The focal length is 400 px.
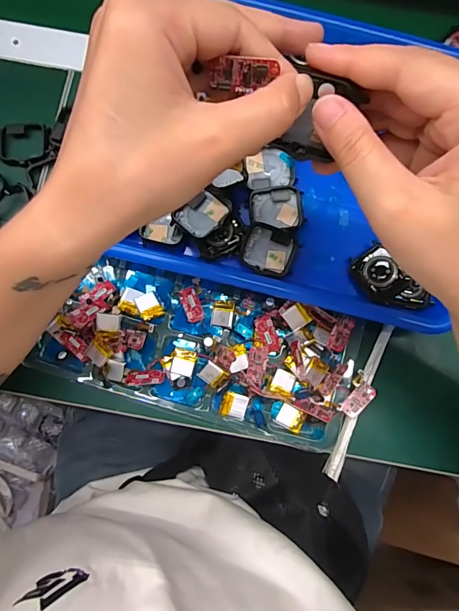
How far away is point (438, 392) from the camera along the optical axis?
12.96 inches

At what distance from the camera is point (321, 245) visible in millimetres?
325

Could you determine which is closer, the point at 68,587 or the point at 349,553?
the point at 68,587

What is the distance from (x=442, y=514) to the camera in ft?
2.257

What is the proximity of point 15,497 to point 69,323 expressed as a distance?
666 millimetres

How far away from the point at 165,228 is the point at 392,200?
0.207 metres

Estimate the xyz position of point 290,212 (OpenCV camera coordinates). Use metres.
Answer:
(0.050, -0.077, 0.327)

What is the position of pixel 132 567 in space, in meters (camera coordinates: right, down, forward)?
(-0.060, 0.160, 0.244)

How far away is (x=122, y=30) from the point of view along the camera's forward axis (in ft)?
0.422

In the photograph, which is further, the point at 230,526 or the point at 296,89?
the point at 230,526

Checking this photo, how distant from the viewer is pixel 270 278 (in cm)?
32.2

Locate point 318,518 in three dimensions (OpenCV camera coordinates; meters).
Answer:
(0.089, 0.213, 0.398)

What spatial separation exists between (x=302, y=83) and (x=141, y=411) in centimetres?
25.7

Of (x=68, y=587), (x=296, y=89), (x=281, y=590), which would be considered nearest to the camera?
(x=296, y=89)

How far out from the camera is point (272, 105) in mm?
149

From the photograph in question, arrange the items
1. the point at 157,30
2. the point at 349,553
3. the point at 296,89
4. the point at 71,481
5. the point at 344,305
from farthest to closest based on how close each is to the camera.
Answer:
the point at 71,481 > the point at 349,553 > the point at 344,305 > the point at 296,89 > the point at 157,30

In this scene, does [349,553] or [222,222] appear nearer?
[222,222]

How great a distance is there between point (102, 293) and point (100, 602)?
0.203m

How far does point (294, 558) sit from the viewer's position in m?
0.289

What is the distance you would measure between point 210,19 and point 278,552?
32.7cm

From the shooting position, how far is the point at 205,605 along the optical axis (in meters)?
0.246

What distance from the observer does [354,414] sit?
30.9cm

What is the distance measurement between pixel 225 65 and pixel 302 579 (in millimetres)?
310
